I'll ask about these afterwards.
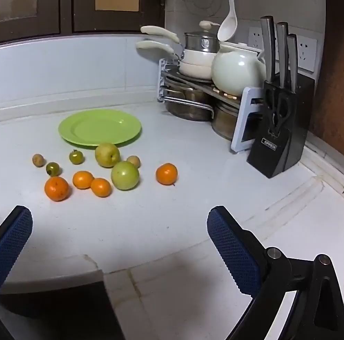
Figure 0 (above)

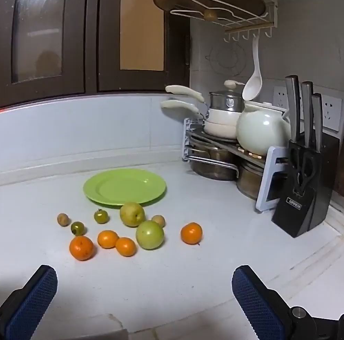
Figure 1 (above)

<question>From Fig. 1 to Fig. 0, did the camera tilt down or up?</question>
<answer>down</answer>
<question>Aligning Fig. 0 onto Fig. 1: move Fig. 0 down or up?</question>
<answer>down</answer>
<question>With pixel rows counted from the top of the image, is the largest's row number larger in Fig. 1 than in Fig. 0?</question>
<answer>yes</answer>
